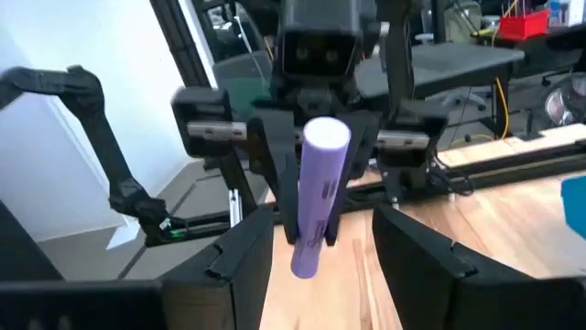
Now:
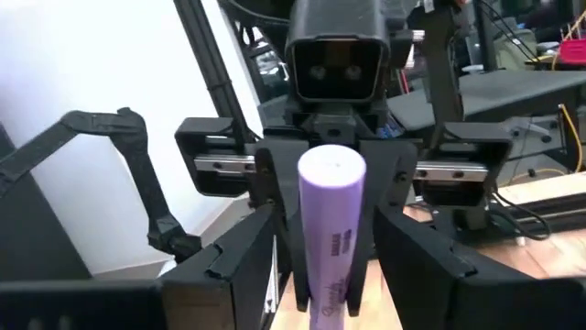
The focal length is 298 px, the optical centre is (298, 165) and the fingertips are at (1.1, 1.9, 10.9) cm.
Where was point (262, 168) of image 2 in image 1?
[252, 134]
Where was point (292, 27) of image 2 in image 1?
[283, 15]
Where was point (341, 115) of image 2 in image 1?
[320, 91]
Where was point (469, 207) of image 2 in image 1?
[413, 168]
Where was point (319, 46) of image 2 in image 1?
[305, 33]
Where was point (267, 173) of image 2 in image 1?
[257, 138]
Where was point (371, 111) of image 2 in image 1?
[343, 89]
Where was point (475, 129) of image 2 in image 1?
[423, 106]
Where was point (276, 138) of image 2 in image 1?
[265, 109]
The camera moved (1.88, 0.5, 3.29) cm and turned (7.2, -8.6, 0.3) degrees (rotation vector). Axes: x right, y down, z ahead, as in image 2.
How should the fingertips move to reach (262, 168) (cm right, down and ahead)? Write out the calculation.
Match in image 1: (252, 134)
Lens distortion: small
Corrected for the turn = (252, 134) rotated by (-7.2, 8.6, -0.3) degrees = (297, 172)
Disparity in x = 297 - 262 = 35 px
Pixels from centre = 297 - 298 = -1 px
Depth = (focal length * move right - pixels from centre * move ahead) / disparity = (298 * 1.88 - (-1) * 3.29) / 35 = (560.24 - (-3.29)) / 35 = 563.53 / 35 = 16.1 cm
Right of the camera = (x - centre x) * depth / focal length = (262 - 298) * 16.1 / 298 = -1.9 cm
Down from the camera = (y - centre y) * depth / focal length = (168 - 165) * 16.1 / 298 = 0.2 cm
Offset = (right, down, depth) - fingertips = (-1.9, 0.2, 16.1) - (1.1, 1.9, 10.9) = (-3.0, -1.7, 5.2) cm
Is that point where the fingertips would close? no
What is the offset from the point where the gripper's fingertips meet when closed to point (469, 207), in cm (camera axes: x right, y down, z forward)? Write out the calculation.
Match in image 1: (413, 168)
Lens distortion: small
Corrected for the turn = (413, 168) rotated by (-7.2, 8.6, -0.3) degrees = (470, 207)
Disparity in x = 470 - 469 = 1 px, too small to triangulate
Estimated depth: about 18.8 cm
Right of the camera = (x - centre x) * depth / focal length = (469 - 298) * 18.8 / 298 = 10.8 cm
Down from the camera = (y - centre y) * depth / focal length = (207 - 165) * 18.8 / 298 = 2.6 cm
Offset = (right, down, depth) - fingertips = (10.8, 2.6, 18.8) - (1.1, 1.9, 10.9) = (9.7, 0.7, 7.9) cm
Is that point where the fingertips would close? no
